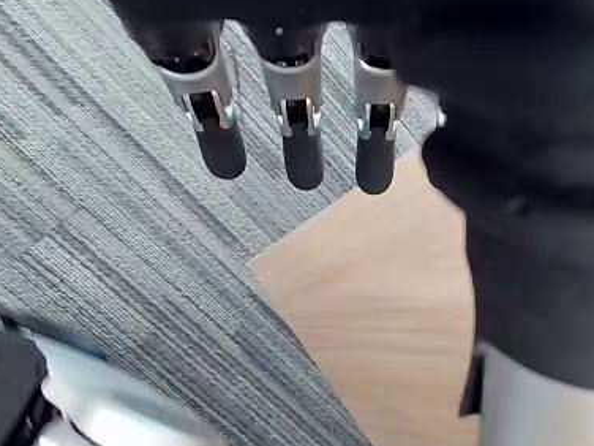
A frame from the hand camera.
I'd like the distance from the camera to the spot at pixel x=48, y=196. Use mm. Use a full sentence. In camera coordinates, the spot at pixel x=48, y=196 has a depth of 572 millimetres.
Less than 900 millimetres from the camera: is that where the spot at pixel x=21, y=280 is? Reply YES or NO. YES
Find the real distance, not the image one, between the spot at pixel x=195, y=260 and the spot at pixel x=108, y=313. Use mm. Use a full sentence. The straight-line distance between the spot at pixel x=195, y=260 and the spot at pixel x=108, y=313 is 113 millimetres.
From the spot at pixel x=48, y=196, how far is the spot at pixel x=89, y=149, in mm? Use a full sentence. As the crow flies, the spot at pixel x=48, y=196 to the spot at pixel x=89, y=149 is 72 millimetres.
